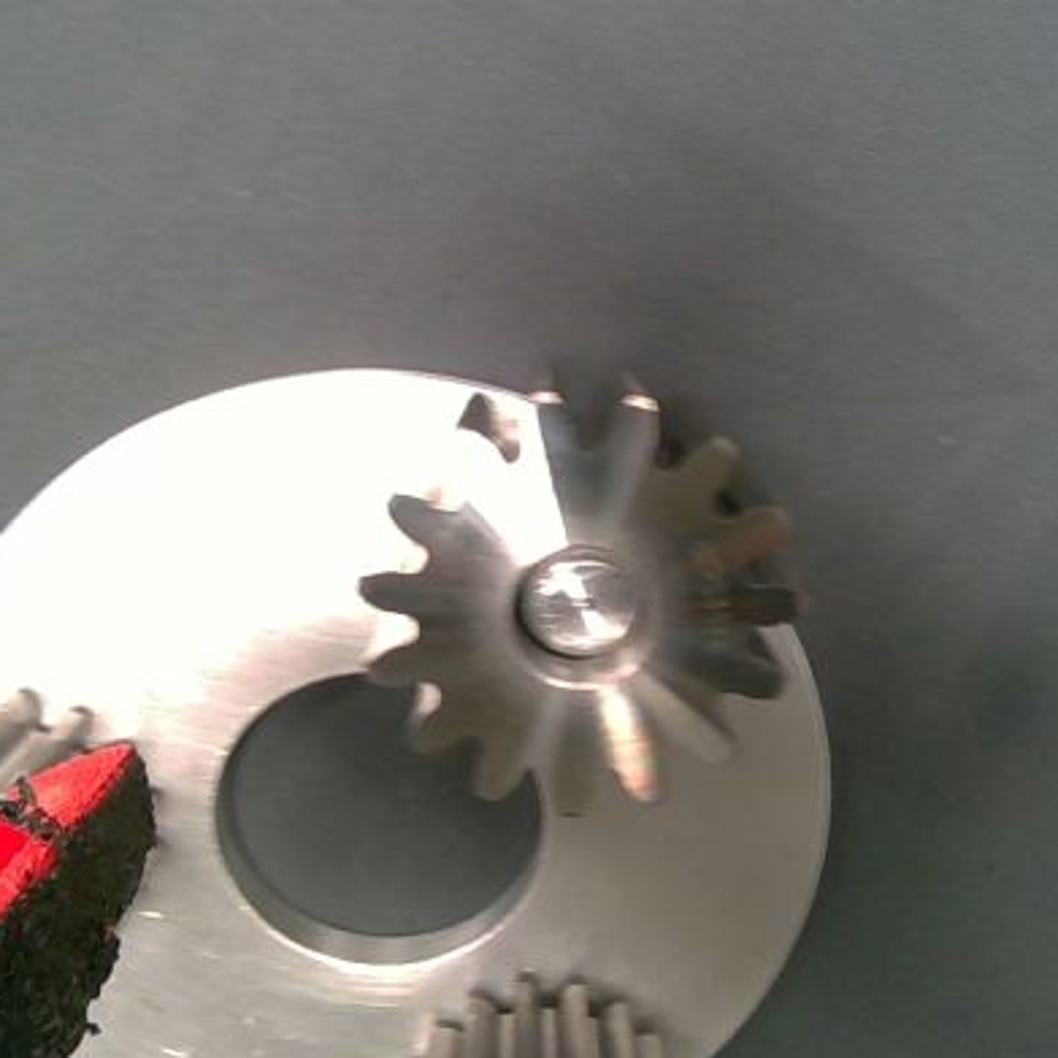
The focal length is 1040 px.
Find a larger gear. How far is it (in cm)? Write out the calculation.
Pixel: (577, 604)
Endpoints: (372, 602), (796, 602)
Apparent size = 796 - 372 = 424 px
Real size ≈ 4.6 cm
Distance = focal length × real size / apparent size = 1040 × 4.6 / 424 = 11.3 cm
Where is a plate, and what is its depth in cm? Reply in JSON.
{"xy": [174, 550], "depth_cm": 14.3}
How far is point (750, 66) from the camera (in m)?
0.14
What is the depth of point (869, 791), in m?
0.17
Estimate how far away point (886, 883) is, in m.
0.17
